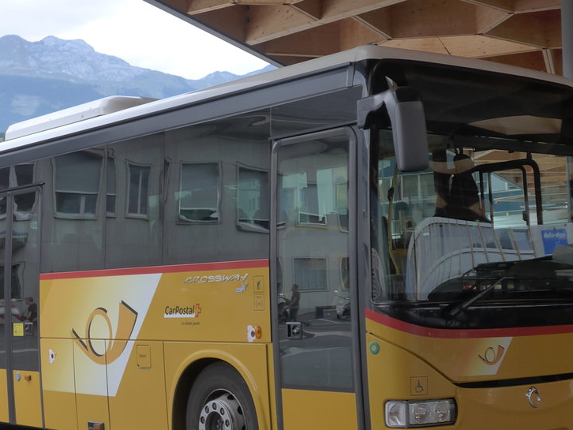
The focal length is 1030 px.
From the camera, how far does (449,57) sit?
25.0ft

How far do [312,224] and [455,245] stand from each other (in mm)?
1083

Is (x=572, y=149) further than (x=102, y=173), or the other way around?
(x=102, y=173)

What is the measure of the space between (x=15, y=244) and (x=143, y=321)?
8.21ft

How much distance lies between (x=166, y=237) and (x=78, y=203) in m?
1.55

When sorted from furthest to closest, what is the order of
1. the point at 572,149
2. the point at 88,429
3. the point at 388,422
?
1. the point at 88,429
2. the point at 572,149
3. the point at 388,422

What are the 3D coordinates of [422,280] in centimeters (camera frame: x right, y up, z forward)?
(91, -44, 695)

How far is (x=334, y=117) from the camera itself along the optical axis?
24.5 ft

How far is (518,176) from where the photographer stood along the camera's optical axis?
24.8 ft

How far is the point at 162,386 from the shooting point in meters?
8.81

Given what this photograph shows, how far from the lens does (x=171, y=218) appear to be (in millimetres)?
8846

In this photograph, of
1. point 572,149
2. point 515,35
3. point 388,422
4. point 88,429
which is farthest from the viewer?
point 515,35

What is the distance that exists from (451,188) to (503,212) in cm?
46

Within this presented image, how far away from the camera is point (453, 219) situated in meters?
7.07

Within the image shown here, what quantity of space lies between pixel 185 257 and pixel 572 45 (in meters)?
5.54

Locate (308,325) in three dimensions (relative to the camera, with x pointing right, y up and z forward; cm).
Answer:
(16, -80, 744)

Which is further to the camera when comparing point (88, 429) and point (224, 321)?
point (88, 429)

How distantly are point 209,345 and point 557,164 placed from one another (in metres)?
3.07

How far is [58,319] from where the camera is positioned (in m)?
10.1

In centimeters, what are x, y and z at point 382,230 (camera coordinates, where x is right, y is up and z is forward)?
(65, -11, 696)

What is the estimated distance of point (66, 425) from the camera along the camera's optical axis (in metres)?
9.99

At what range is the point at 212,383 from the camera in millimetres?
8346

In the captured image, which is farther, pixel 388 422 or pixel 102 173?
pixel 102 173
